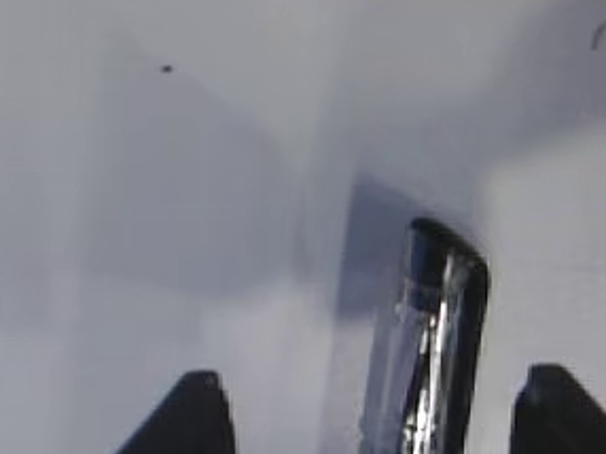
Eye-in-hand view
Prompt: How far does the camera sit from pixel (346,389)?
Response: 6.0 inches

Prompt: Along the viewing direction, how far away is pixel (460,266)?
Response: 5.6 inches

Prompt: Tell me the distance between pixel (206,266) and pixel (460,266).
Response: 1.4 inches

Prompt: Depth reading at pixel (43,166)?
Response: 5.6 inches

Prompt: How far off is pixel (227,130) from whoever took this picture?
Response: 5.6 inches

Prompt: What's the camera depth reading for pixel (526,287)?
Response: 5.9 inches

